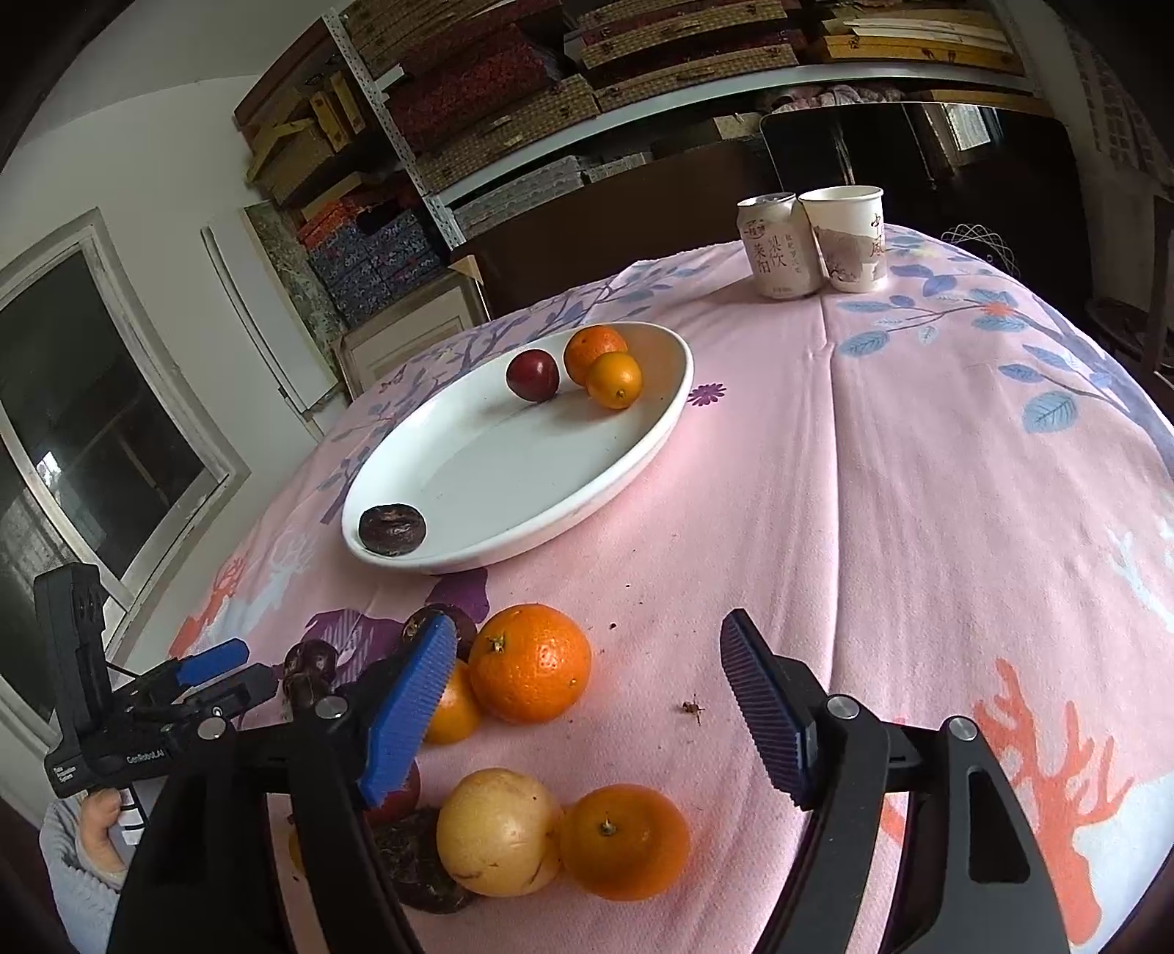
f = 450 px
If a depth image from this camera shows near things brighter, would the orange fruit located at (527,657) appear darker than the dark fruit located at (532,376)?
No.
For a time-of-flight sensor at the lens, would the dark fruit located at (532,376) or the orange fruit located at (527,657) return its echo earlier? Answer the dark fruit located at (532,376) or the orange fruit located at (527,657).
The orange fruit.
